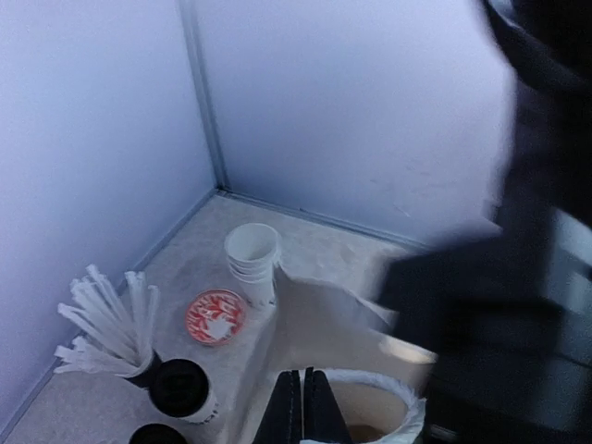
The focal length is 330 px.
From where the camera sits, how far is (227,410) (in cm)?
46.9

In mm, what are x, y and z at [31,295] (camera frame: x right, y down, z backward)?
(-513, 141, -477)

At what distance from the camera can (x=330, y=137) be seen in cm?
71.0

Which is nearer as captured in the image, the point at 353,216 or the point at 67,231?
the point at 67,231

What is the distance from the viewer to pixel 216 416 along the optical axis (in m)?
0.46

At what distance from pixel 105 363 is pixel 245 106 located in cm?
62.6

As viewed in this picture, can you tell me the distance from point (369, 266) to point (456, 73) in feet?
1.40

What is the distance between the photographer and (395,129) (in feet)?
2.06

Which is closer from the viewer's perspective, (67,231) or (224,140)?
(67,231)

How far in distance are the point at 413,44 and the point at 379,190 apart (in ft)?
1.12

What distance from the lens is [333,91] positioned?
2.075 feet

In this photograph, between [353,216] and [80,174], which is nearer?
[80,174]

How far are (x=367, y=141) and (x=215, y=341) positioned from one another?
1.654ft

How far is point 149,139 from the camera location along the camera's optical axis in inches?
26.81

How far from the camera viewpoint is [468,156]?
23.19 inches

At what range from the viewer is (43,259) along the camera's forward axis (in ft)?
1.61

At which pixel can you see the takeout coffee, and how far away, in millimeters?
[180,388], 385 millimeters

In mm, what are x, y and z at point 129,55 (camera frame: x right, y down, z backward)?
(-346, -346, -557)
